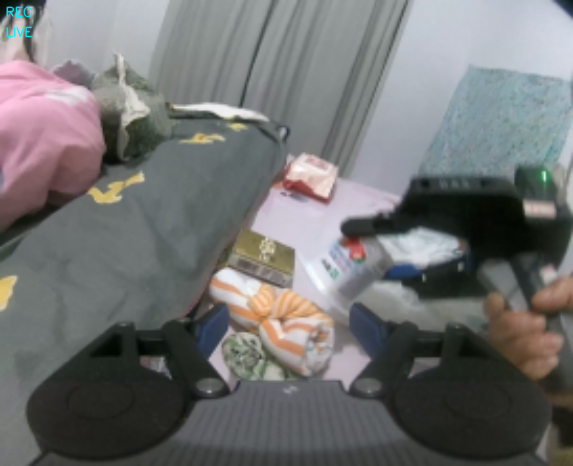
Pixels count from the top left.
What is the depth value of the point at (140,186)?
The depth is 249 mm.
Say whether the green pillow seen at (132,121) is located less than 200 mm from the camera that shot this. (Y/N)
N
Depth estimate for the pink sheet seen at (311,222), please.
Maybe 487 mm.
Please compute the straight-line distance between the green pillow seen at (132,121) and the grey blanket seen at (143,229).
Looks like 268 mm.
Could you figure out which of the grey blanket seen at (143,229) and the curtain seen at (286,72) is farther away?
That's the curtain.
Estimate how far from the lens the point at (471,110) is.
Its depth is about 1437 mm.
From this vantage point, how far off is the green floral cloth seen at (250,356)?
The depth is 197 mm.
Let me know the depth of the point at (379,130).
Around 2048 mm.
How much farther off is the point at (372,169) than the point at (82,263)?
Depth difference is 2070 mm.
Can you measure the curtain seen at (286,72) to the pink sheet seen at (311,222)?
My estimate is 2163 mm.
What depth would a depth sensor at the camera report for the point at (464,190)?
139 mm from the camera.
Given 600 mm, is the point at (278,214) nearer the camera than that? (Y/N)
Y
